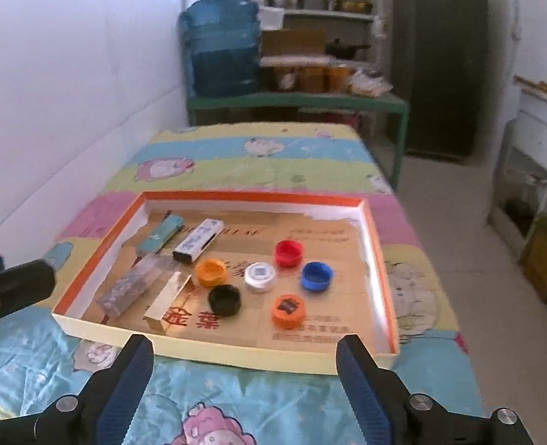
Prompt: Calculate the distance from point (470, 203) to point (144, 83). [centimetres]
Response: 167.2 centimetres

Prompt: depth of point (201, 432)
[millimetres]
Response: 180 millimetres

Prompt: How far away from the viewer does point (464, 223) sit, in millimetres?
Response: 1358 millimetres

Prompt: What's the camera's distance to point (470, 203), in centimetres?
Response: 153.4 centimetres

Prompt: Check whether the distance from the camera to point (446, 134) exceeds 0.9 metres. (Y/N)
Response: Y

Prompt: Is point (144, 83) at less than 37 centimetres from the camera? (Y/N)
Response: N

